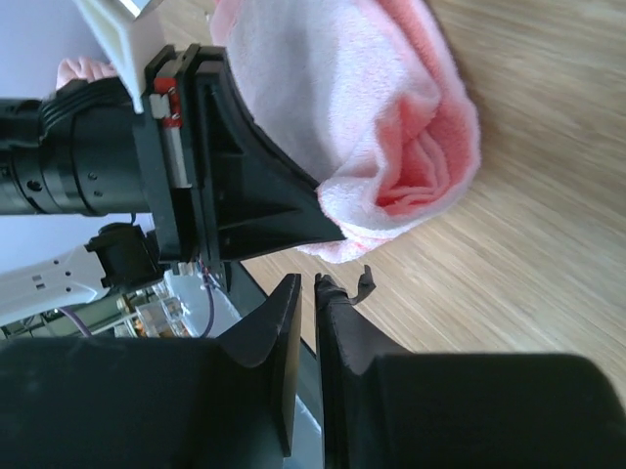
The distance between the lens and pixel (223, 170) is 7.5in.
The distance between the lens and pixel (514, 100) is 5.6in.
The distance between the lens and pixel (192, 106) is 6.2in.
